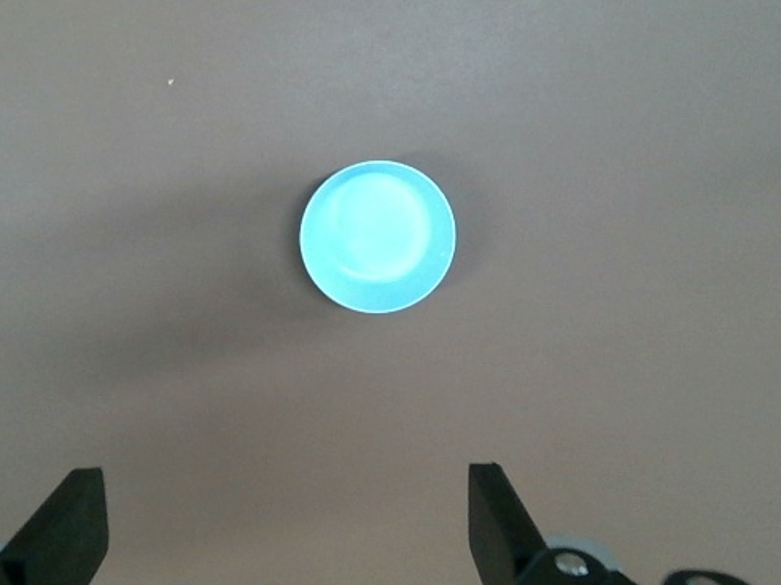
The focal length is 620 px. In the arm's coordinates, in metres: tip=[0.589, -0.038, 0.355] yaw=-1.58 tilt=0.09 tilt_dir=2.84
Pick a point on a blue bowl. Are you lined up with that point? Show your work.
Blue bowl: pixel (377, 237)
Going straight down, the gripper lands at: (321, 238)
Gap right in the picture ≈ 0.046 m
Gap up in the picture ≈ -0.002 m
Picture right, in the arm's axes = (cos(yaw), sin(yaw)) = (cos(-1.58), sin(-1.58)) = (-0.009, -1.000)
Picture up, in the arm's axes = (-sin(yaw), cos(yaw)) = (1.000, -0.009)
Move = gap right × picture right + gap up × picture up = 0.046 × (-0.009, -1.000) + (-0.002) × (1.000, -0.009) = (-0.002, -0.046) m
Target = tip + move = (0.589, -0.038) + (-0.002, -0.046) = (0.587, -0.084) m
Length of the move = √((-0.002)² + (-0.046)²) = 0.046 m
Lined up (within 0.02 m)? 0.046 ≥ 0.02, so no
